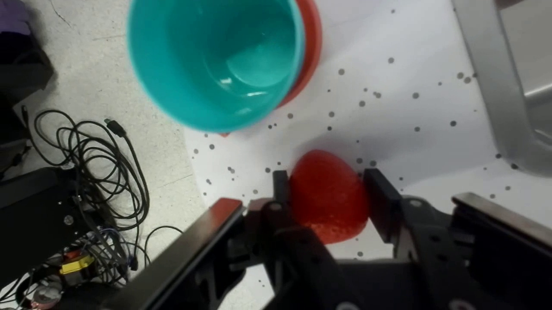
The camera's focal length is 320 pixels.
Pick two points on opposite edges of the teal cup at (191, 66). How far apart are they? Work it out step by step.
Real span ≈ 4.8 cm
Edges: (132, 66), (301, 66)
Span in the image = 301 - 132 = 169 px
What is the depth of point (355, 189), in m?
0.154
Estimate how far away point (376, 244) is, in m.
0.185
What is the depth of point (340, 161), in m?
0.165
